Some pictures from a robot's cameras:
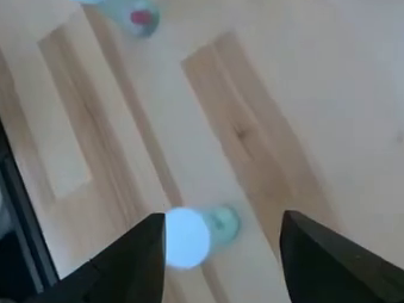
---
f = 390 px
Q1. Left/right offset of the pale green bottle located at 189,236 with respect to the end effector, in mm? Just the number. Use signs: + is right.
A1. -9

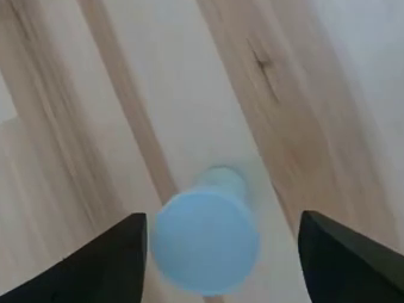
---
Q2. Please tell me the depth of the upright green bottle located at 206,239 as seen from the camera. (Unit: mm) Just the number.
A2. 95

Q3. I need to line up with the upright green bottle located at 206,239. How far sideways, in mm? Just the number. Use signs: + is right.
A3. -5

